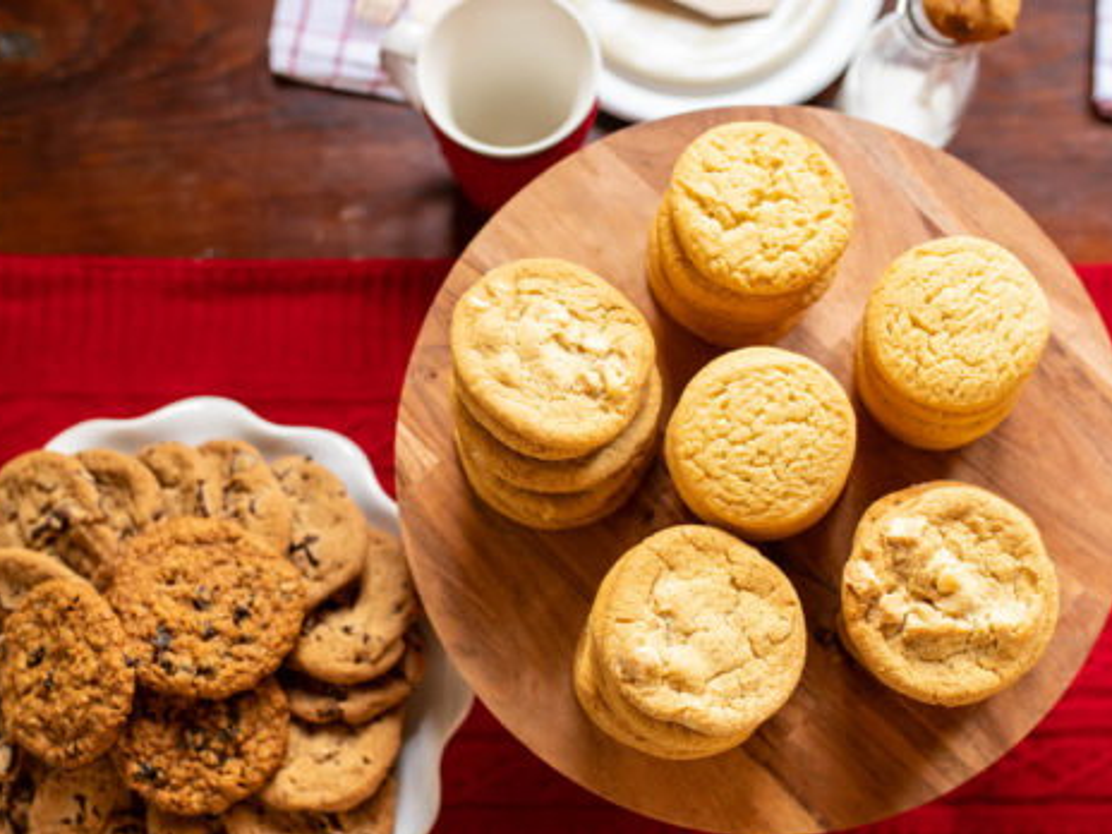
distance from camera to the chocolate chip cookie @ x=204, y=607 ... 64.0 cm
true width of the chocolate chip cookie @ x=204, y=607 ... 7.7 cm
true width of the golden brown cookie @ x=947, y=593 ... 8.6 cm
